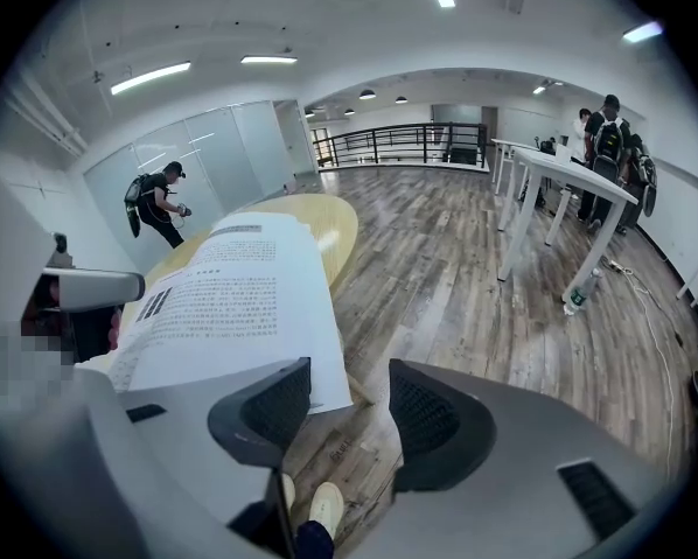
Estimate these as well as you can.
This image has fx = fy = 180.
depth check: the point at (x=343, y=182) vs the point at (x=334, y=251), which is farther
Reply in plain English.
I think the point at (x=343, y=182).
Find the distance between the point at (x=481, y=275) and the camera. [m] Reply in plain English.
1.04 m, roughly.
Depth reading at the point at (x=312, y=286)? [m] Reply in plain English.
It's roughly 0.18 m from the lens.
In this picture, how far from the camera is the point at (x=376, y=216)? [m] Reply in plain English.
Approximately 1.92 m.
